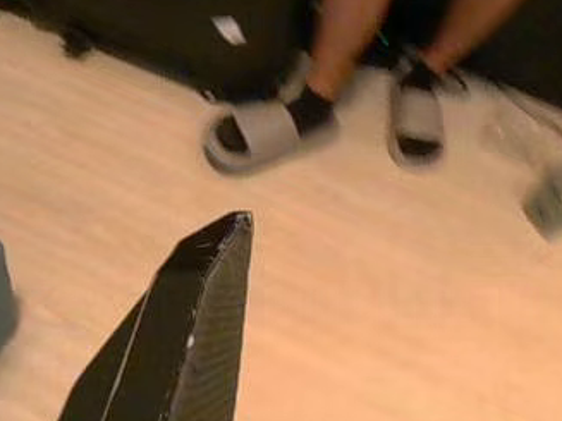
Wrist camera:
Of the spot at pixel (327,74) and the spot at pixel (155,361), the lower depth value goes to the spot at pixel (155,361).
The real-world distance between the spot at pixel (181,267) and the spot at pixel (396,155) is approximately 49.9 inches.
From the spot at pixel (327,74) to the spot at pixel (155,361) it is 45.9 inches.
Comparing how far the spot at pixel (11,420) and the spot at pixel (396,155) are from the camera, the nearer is the spot at pixel (11,420).
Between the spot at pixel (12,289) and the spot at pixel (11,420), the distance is 7.1 inches.
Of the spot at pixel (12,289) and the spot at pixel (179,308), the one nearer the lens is the spot at pixel (179,308).
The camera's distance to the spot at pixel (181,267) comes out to 3.7 inches.
